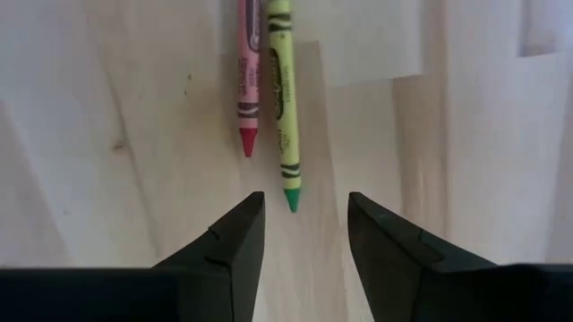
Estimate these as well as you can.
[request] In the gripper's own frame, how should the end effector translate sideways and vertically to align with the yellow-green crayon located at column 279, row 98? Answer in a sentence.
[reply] To line the gripper up with the yellow-green crayon located at column 279, row 98 in its own frame, it should move 13 mm to the left and 37 mm up.
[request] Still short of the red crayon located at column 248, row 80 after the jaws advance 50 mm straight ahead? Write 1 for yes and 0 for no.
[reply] 0
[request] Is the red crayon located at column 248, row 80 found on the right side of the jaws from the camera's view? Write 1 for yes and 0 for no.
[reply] 0
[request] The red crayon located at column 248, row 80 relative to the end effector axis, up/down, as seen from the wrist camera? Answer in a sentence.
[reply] The vertical component of the red crayon located at column 248, row 80's offset from the gripper axis, in the wrist image, is 44 mm up.
